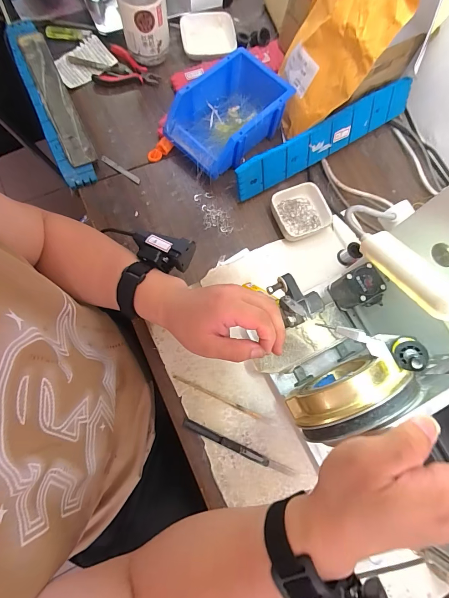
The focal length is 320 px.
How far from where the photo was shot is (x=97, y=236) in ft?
1.407

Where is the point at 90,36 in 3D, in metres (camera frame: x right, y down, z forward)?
(-0.245, -0.480, 0.591)

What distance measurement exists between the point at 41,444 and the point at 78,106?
544 millimetres

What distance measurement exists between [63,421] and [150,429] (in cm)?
18.5

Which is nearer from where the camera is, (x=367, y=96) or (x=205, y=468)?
(x=205, y=468)

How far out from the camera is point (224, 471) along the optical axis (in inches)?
17.37

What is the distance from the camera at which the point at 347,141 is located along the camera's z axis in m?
0.578

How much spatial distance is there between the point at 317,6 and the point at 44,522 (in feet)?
2.436

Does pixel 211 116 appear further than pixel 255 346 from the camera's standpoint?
Yes

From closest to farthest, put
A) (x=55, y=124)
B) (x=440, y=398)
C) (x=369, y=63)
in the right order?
(x=440, y=398)
(x=369, y=63)
(x=55, y=124)

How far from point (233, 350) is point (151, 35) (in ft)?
1.815

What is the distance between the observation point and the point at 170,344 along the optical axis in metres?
0.477

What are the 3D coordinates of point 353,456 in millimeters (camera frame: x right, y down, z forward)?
(91, 111, 228)

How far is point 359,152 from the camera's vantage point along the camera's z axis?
23.58 inches

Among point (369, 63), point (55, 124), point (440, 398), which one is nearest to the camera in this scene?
point (440, 398)

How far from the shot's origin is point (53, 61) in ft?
1.861

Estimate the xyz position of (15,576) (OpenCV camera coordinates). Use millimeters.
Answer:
(-162, 215, 250)

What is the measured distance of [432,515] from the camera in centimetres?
20.4

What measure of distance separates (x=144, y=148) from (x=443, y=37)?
1.657 ft

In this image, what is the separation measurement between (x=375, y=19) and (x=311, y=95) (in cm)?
12.6

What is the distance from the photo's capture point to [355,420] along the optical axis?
276 millimetres

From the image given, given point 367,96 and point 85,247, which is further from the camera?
point 367,96

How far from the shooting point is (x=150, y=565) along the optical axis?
0.305 m
